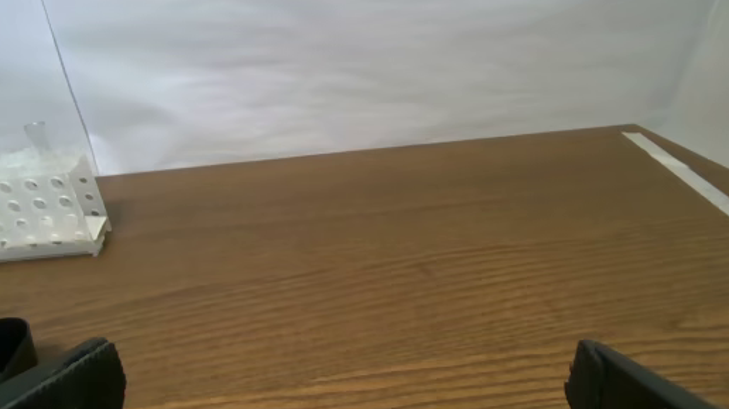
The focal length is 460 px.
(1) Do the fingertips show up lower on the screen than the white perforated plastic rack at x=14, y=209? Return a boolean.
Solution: True
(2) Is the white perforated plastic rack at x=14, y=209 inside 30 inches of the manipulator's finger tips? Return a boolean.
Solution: True
